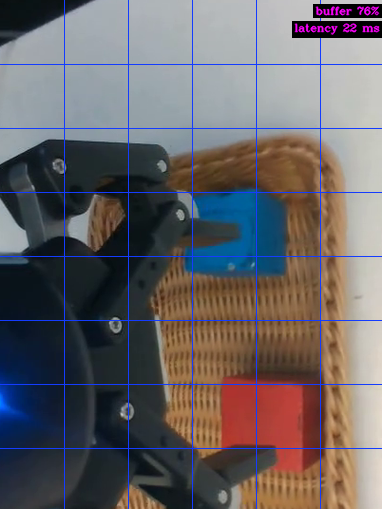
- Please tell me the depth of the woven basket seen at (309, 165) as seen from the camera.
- 13.3 inches
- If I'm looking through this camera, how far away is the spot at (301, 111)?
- 16.1 inches
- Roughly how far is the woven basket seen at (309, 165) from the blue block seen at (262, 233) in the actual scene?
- 1.9 inches
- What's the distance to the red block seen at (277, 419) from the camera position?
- 13.2 inches
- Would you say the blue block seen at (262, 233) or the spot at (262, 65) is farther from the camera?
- the spot at (262, 65)
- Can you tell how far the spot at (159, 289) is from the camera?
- 17.6 inches
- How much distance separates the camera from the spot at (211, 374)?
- 16.5 inches
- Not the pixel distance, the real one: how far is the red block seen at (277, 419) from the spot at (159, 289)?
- 6.0 inches
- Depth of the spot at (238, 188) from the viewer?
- 15.5 inches
